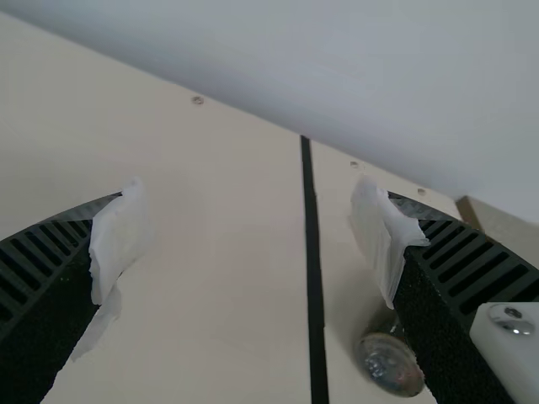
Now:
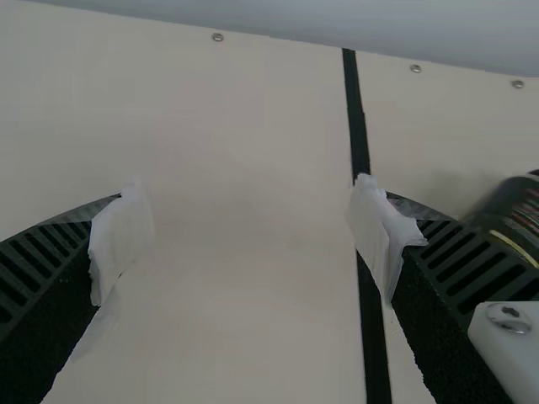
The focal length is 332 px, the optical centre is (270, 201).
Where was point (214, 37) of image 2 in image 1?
[195, 100]
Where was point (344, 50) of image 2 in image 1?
[302, 136]
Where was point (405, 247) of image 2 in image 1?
on the gripper
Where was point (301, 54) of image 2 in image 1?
[269, 132]
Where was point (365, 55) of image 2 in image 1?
[318, 144]
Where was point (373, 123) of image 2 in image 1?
[323, 204]
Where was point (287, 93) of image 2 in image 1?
[256, 165]
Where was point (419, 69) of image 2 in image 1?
[357, 165]
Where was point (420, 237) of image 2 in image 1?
on the gripper
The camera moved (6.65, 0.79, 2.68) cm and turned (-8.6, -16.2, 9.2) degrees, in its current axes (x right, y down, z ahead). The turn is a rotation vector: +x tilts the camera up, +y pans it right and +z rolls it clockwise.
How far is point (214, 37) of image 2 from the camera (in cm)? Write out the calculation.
In image 1: (195, 100)
Lens distortion: small
Without the rotation = (195, 100) rotated by (8.6, 16.2, -9.2) degrees = (269, 53)
Shift in x = 269 − 214 = 55 px
Pixels from centre = 269 − 270 = -1 px
Depth = (focal length × move right − pixels from centre × move ahead) ÷ shift = (332 × 6.65 − (-1) × 2.68) ÷ 55 = (2207.8 − (-2.68)) ÷ 55 = 2210.48 ÷ 55 = 40.2 cm
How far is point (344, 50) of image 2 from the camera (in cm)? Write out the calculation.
In image 1: (302, 136)
Lens distortion: small
Without the rotation = (302, 136) rotated by (8.6, 16.2, -9.2) degrees = (389, 63)
Shift in x = 389 − 344 = 45 px
Pixels from centre = 389 − 270 = 119 px
Depth = (focal length × move right − pixels from centre × move ahead) ÷ shift = (332 × 6.65 − 119 × 2.68) ÷ 45 = (2207.8 − 318.92) ÷ 45 = 1888.88 ÷ 45 = 42.0 cm
